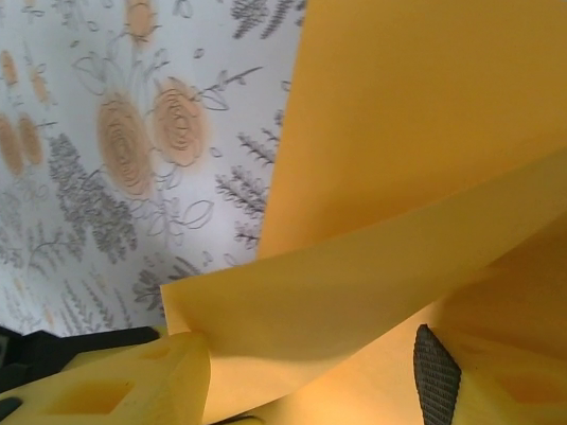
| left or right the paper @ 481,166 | right |
